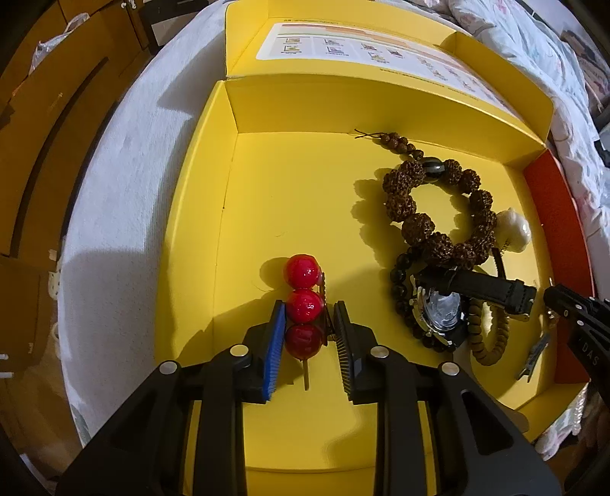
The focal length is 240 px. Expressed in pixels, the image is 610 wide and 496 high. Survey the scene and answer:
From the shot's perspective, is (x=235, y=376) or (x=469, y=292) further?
(x=469, y=292)

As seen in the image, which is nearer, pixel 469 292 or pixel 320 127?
pixel 469 292

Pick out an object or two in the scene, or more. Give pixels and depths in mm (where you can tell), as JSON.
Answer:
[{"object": "yellow box", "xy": [198, 214], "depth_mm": 110}, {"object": "black-strapped watch", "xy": [442, 309], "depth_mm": 113}, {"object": "white cloth", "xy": [114, 160], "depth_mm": 157}, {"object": "brown bead bracelet", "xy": [439, 206]}]

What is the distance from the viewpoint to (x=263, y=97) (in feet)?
0.451

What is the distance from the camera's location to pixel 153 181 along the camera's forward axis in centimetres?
14.2

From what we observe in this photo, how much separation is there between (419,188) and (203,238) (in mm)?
148

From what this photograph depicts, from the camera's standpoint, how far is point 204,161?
112 mm

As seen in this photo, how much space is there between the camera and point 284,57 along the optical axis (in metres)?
0.132

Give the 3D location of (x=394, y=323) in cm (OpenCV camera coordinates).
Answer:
(5.2, 4.4, 12.7)

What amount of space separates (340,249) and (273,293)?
4.7 centimetres

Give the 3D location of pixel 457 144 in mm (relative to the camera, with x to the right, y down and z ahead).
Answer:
(138, -95, 168)

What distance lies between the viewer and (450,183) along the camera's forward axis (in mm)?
151

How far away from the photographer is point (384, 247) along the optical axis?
0.142 m

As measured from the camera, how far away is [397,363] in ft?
0.223

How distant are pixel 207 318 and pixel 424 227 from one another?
12.9 centimetres

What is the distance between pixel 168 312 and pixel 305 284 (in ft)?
0.217

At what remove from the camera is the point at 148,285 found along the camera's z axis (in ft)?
0.404
